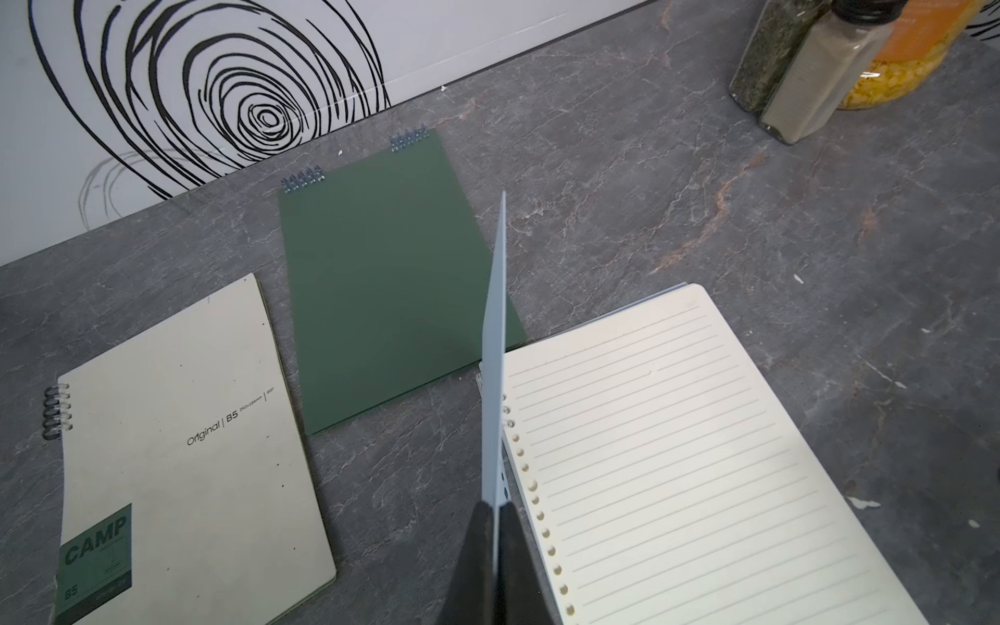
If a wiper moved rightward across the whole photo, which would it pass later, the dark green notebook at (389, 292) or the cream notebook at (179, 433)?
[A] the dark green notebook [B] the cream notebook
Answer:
[A] the dark green notebook
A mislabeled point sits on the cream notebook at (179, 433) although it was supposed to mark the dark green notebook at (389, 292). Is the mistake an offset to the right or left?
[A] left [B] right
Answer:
[A] left
